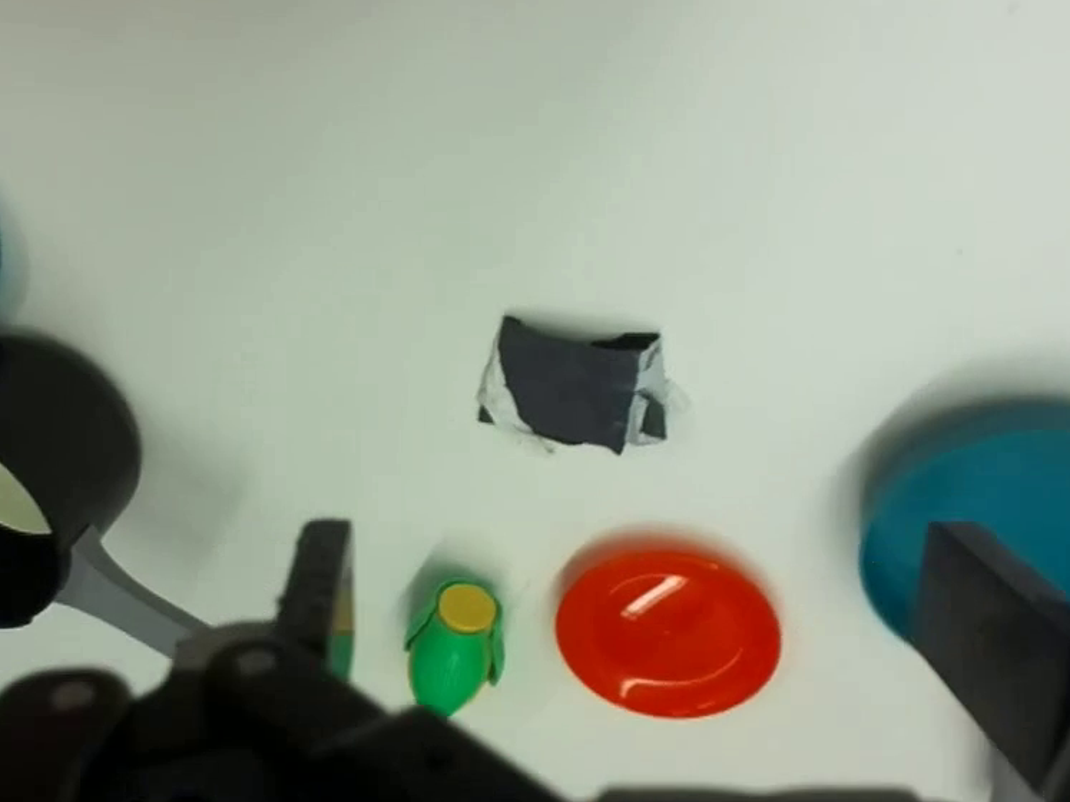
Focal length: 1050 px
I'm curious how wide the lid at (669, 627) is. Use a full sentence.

A grasp on the lid at (669, 627) requires a jaw opening of about 9.5 centimeters.

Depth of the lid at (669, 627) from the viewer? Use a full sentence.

The lid at (669, 627) is at a depth of 46.1 centimeters.

